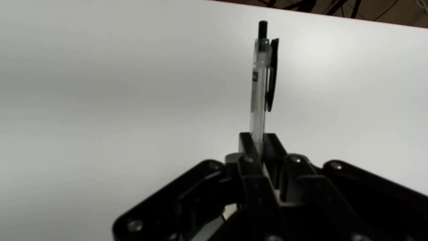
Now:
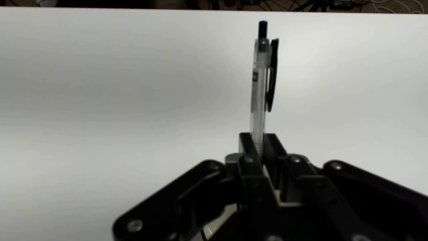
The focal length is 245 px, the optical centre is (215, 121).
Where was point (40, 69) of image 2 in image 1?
[97, 46]
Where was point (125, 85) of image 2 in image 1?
[167, 69]
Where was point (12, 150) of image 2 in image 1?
[76, 114]
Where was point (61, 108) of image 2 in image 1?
[114, 83]
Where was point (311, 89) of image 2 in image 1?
[325, 92]
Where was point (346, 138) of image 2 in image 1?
[346, 140]
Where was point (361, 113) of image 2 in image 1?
[365, 120]
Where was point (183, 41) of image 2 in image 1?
[220, 34]
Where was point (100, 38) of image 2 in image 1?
[148, 22]
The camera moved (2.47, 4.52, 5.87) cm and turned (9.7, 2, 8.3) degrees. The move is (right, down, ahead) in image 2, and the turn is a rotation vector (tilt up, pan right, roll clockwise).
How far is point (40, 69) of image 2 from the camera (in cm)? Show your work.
Match in image 1: (97, 46)
Lens distortion: small
With the camera's turn undone = (97, 46) rotated by (-9.7, -2, -8.3) degrees = (84, 106)
Disparity in x = 84 − 40 = 44 px
Pixels from centre = 84 − 215 = -131 px
Depth = (focal length × move right − pixels from centre × move ahead) / disparity = (245 × 2.47 − (-131) × 5.87) / 44 = (605.15 − (-768.97)) / 44 = 1374.12 / 44 = 31.2 cm
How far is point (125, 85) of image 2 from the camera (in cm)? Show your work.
Match in image 1: (167, 69)
Lens distortion: small
With the camera's turn undone = (167, 69) rotated by (-9.7, -2, -8.3) degrees = (155, 119)
Disparity in y = 119 − 85 = 34 px
Pixels from centre = 119 − 121 = -2 px
Depth = (focal length × move down − pixels from centre × move ahead) / disparity = (245 × 4.52 − (-2) × 5.87) / 34 = (1107.4 − (-11.74)) / 34 = 1119.14 / 34 = 32.9 cm
